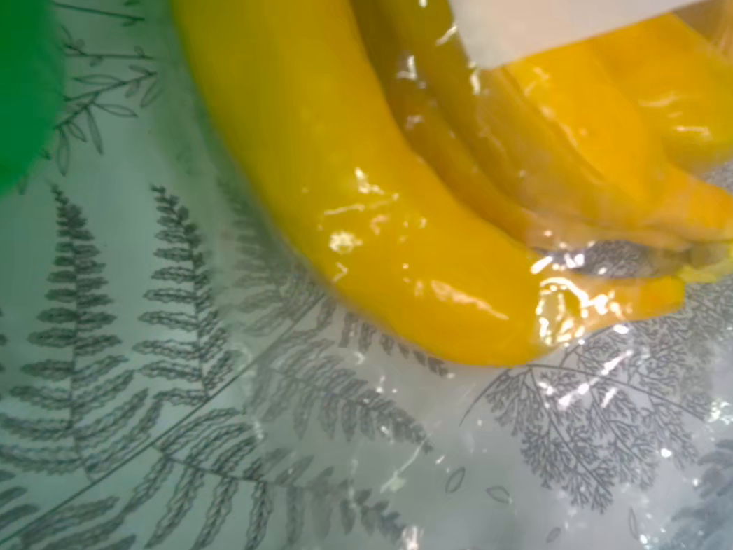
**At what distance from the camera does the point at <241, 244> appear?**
The point at <241, 244> lies at roughly 5 inches from the camera.

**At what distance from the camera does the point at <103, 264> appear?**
The point at <103, 264> lies at roughly 4 inches from the camera.

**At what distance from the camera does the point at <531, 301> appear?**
The point at <531, 301> lies at roughly 4 inches from the camera.

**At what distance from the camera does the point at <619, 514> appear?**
The point at <619, 514> lies at roughly 4 inches from the camera.

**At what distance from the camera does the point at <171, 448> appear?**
The point at <171, 448> lies at roughly 4 inches from the camera.

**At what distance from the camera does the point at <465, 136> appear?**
The point at <465, 136> lies at roughly 4 inches from the camera.

